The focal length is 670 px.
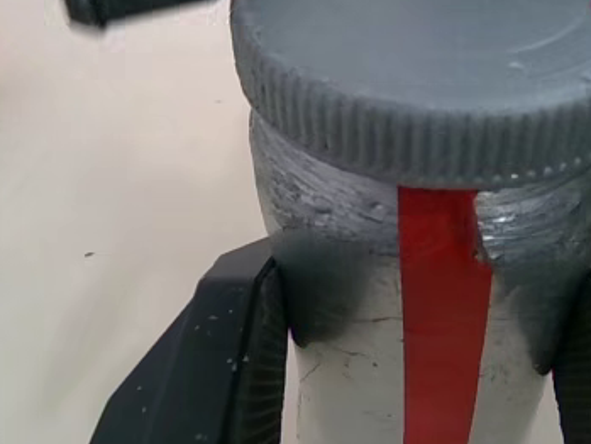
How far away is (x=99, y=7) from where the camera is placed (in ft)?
0.236

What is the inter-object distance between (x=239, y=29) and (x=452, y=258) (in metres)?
0.032

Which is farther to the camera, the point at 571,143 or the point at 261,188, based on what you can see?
the point at 261,188

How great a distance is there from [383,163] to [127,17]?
3.5 centimetres

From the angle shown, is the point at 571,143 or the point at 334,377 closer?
the point at 571,143

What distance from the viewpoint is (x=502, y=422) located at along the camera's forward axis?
0.087 m

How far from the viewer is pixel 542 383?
88 millimetres

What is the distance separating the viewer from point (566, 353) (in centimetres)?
8.4

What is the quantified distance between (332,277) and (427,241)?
0.013 m

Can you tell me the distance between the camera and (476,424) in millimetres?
85

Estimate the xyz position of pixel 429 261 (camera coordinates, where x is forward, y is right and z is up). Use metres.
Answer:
(0.066, 0.013, -0.004)

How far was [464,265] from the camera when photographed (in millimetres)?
66

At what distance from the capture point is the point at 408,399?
3.18 inches

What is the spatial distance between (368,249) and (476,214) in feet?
0.039

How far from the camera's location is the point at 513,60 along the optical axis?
5.9 cm

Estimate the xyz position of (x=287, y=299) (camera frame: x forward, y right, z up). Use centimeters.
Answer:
(8.6, -0.1, -1.0)

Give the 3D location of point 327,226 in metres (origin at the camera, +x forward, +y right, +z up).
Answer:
(0.069, 0.003, 0.000)

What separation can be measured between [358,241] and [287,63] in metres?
0.019

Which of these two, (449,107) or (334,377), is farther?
(334,377)

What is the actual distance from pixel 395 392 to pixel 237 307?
22mm

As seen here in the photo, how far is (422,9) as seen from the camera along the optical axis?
0.067m
